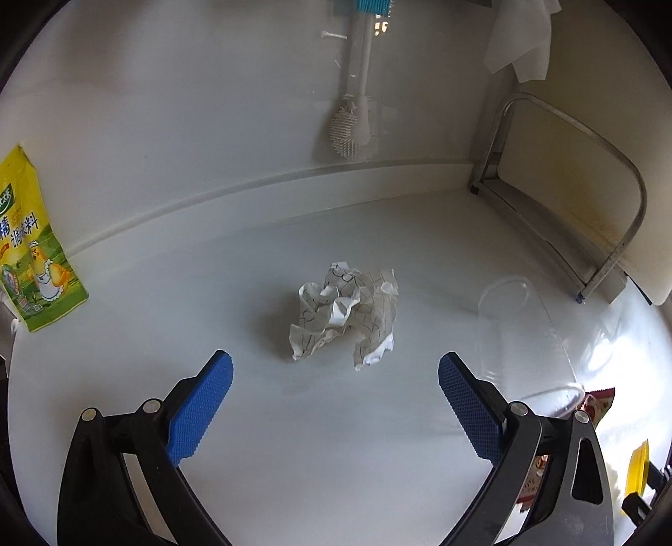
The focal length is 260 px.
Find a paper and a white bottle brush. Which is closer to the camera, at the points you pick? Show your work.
Paper: pixel (358, 300), depth ~ 12.7 cm
White bottle brush: pixel (353, 137), depth ~ 20.1 cm
Compare the depths: 12.7 < 20.1
Answer: paper
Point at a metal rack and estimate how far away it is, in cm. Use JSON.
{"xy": [479, 177], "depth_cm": 29.6}
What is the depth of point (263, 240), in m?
0.22
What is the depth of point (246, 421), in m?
0.13
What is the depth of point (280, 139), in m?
0.19
